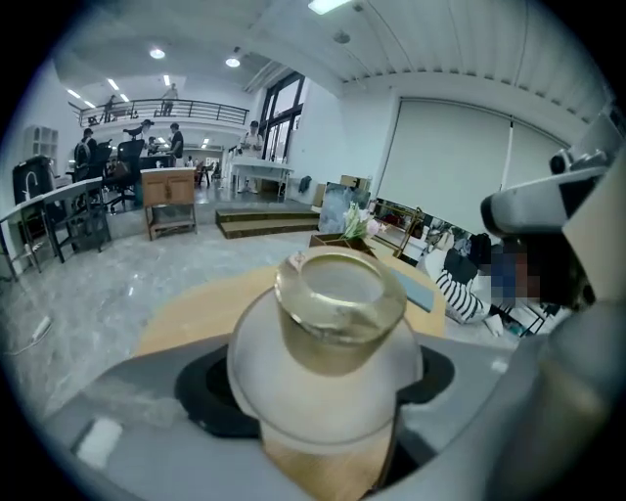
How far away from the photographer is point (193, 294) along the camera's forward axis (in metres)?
0.281

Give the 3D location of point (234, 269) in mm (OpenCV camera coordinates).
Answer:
(-641, 123, 1065)

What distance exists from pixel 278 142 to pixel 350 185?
3.148 m

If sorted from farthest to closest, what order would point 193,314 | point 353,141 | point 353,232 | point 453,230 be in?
point 353,141, point 453,230, point 353,232, point 193,314

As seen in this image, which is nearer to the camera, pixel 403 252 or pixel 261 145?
pixel 403 252

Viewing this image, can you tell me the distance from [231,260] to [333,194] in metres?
1.523

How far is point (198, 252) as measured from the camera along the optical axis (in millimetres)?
1141

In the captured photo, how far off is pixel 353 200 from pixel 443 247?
1284 mm

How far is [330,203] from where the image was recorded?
2.018 metres

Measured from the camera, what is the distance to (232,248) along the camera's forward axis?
1.347 meters

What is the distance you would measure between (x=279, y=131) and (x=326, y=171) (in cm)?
266.0

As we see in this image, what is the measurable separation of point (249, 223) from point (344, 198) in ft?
4.147

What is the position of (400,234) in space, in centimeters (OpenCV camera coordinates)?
(112.9, -26.4, 182.1)

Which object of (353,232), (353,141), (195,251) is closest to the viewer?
(353,232)

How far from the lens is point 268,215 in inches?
79.52

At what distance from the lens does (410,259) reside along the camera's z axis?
1845mm

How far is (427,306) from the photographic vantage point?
39.2cm

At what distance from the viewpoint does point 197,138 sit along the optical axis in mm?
4273

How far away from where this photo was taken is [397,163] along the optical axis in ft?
5.948

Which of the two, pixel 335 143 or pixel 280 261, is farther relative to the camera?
pixel 335 143

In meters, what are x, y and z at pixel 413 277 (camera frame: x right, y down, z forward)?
(0.423, 0.103, 0.575)

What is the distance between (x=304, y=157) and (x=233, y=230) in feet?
7.565

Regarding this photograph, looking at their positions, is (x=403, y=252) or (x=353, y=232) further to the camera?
(x=403, y=252)
